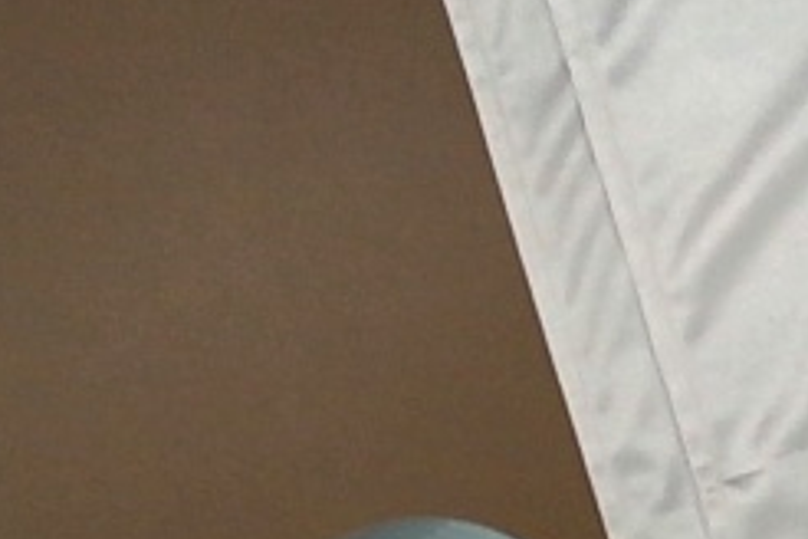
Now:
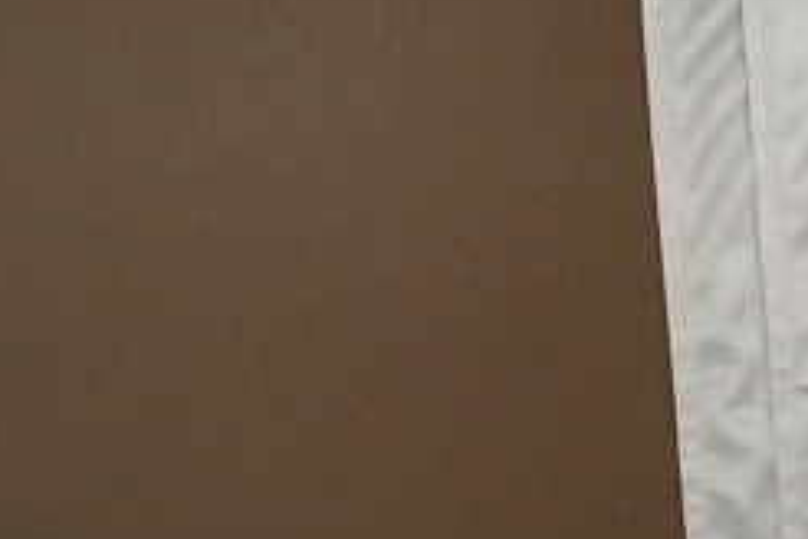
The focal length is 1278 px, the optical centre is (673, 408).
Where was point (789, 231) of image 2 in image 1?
[680, 323]
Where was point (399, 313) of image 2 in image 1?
[311, 482]
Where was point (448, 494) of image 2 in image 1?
out of view
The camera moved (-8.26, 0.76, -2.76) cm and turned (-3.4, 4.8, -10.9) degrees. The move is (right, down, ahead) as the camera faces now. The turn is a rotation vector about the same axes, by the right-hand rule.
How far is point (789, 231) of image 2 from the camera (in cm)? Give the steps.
Same point in image 1: (680, 323)
Lens distortion: small
Without the rotation = (680, 323) rotated by (3.4, -4.8, 10.9) degrees = (596, 239)
Disparity in x = 596 - 789 = -193 px
Pixels from centre = 596 - 673 = -77 px
Depth = (focal length * move right - pixels from centre * move ahead) / disparity = (1278 * (-8.26) - (-77) * (-2.76)) / (-193) = (-10556.28 - 212.52) / (-193) = -10768.8 / (-193) = 55.8 cm
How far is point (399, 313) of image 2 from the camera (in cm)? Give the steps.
Same point in image 1: (311, 482)
Lens distortion: small
Without the rotation = (311, 482) rotated by (3.4, -4.8, 10.9) degrees = (192, 325)
Disparity in x = 192 - 399 = -207 px
Pixels from centre = 192 - 673 = -481 px
Depth = (focal length * move right - pixels from centre * move ahead) / disparity = (1278 * (-8.26) - (-481) * (-2.76)) / (-207) = (-10556.28 - 1327.56) / (-207) = -11883.84 / (-207) = 57.4 cm
